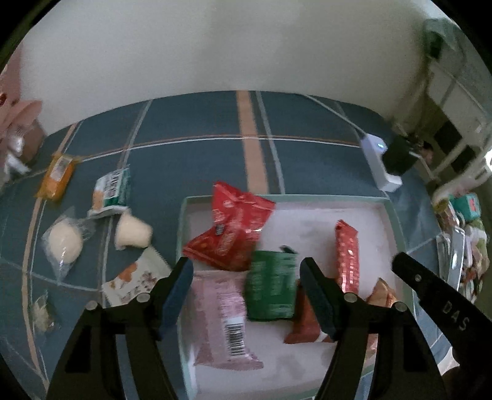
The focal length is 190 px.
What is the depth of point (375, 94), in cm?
35.4
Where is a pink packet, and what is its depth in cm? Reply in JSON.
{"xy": [217, 290], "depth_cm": 15.7}
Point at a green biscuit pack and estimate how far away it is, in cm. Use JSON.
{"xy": [270, 281], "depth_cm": 17.2}
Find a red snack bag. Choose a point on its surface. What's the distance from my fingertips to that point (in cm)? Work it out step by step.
Where the fingertips would meet: at (244, 260), depth: about 13.1 cm
Red snack bag: at (226, 246), depth: about 17.6 cm
Ahead = object depth - fingertip depth = 17.6 - 13.1 = 4.5 cm
Right of the fingertips: about -1.7 cm
Down from the fingertips: about -0.1 cm
Total distance = sqrt(ahead^2 + right^2 + down^2) = sqrt(4.5^2 + (-1.7)^2 + (-0.1)^2) = 4.8 cm
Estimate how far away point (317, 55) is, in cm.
28.0
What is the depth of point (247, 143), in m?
0.281
